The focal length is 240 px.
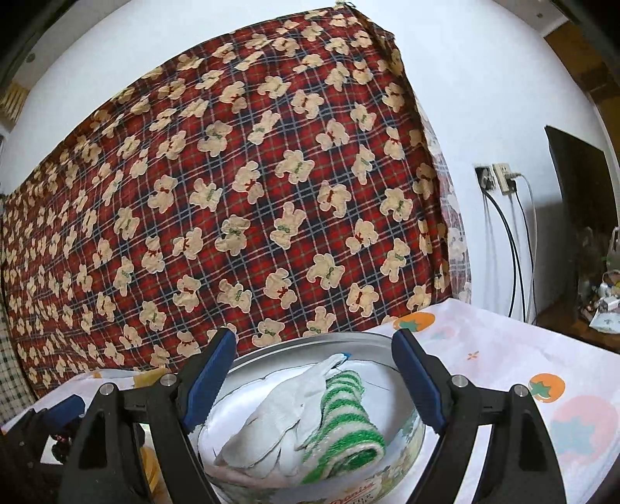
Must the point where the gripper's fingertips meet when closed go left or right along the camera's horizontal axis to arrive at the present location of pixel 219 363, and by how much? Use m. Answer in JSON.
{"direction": "left", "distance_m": 0.041}

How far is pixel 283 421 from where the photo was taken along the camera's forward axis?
19.8 cm

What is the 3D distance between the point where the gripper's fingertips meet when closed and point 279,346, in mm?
249

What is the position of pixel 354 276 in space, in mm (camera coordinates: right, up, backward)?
(84, -19, -475)

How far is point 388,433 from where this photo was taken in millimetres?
185

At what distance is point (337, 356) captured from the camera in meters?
0.257

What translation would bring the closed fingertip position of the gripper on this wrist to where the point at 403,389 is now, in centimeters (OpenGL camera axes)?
(10.7, -10.9, -11.4)

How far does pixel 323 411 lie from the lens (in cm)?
18.1

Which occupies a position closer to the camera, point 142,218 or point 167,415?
point 167,415

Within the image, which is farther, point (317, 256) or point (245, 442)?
point (317, 256)

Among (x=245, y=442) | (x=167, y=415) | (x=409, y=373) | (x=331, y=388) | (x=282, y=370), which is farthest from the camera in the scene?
(x=282, y=370)

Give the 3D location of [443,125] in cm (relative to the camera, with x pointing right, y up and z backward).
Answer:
(34.7, 37.5, -47.9)

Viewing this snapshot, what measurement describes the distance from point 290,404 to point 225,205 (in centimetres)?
35.1

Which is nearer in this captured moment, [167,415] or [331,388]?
[167,415]

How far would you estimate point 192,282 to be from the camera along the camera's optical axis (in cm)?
42.1

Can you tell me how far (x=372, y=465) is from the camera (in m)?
0.094

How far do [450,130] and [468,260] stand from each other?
0.352 meters

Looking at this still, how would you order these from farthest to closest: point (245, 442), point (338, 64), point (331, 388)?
point (338, 64) > point (331, 388) > point (245, 442)

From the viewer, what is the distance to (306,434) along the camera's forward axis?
0.177m

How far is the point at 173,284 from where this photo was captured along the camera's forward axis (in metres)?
0.419

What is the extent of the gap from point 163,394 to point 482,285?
670 millimetres

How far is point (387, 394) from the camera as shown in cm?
25.0

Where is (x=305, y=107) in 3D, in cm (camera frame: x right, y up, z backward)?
(-1.5, 32.7, -40.9)

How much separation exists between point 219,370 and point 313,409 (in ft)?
0.486

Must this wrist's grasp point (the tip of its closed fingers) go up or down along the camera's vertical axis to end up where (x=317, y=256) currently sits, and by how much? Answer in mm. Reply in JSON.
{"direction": "up", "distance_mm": 56}

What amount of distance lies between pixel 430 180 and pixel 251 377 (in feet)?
1.663

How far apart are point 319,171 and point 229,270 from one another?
256mm
